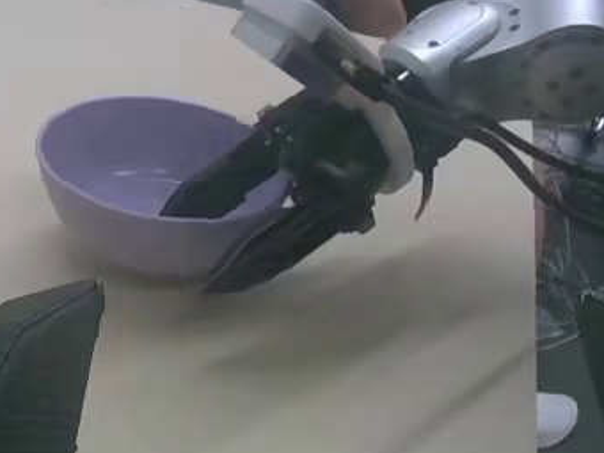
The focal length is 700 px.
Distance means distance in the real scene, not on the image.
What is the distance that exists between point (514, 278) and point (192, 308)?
0.627 ft

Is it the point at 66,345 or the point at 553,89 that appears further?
the point at 553,89

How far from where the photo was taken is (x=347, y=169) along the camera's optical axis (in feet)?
1.06

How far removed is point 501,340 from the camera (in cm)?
37.3

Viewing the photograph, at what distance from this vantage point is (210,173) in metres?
0.35

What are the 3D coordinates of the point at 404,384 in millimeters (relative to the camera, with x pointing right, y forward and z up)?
(49, 337, -77)

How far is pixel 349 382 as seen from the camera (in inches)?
13.16

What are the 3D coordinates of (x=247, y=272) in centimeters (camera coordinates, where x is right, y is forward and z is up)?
(-2.5, 32.7, -2.2)

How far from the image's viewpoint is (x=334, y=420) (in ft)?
1.03

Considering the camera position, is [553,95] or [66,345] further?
[553,95]

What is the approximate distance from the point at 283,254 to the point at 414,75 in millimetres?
100

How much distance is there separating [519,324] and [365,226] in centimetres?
11.6

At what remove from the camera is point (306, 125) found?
1.045 feet

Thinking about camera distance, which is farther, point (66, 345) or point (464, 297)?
point (464, 297)

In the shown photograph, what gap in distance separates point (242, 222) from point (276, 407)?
0.284 ft

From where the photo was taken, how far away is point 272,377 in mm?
332

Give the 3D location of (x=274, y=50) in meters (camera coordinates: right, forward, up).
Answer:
(-0.011, 0.292, 0.072)

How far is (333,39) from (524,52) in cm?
8.8

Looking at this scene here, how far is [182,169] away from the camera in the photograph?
40.6 cm

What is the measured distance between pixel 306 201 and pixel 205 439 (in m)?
0.12

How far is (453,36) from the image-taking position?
32.5cm
